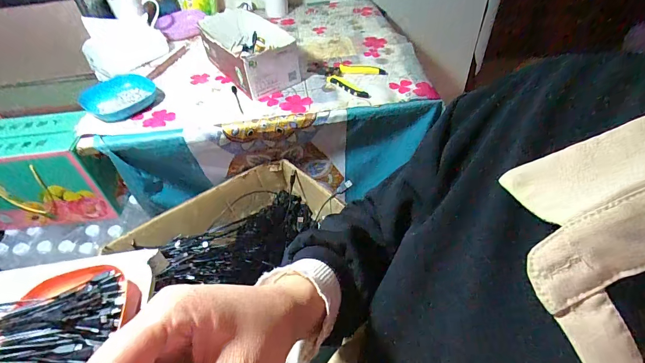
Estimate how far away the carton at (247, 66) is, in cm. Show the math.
Opposite edges: (229, 8), (262, 96)
True size across the line of sight ≈ 21.7 cm
Size in pixels = √((262 - 229)² + (96 - 8)²) = 94 px
Focal length ≈ 350 px
Depth = focal length × true size / size in pixels = 350 × 21.7 / 94 = 80.8 cm
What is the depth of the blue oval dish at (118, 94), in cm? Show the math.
Opposite edges: (86, 112), (153, 82)
True size across the line of sight ≈ 15.5 cm
Size in pixels = √((153 - 86)² + (112 - 82)²) = 73 px
Depth = focal length × true size / size in pixels = 350 × 15.5 / 73 = 74.3 cm
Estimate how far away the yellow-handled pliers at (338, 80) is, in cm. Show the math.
Opposite edges: (307, 67), (387, 74)
True size across the line of sight ≈ 17.9 cm
Size in pixels = √((387 - 307)² + (74 - 67)²) = 80 px
Depth = focal length × true size / size in pixels = 350 × 17.9 / 80 = 78.3 cm
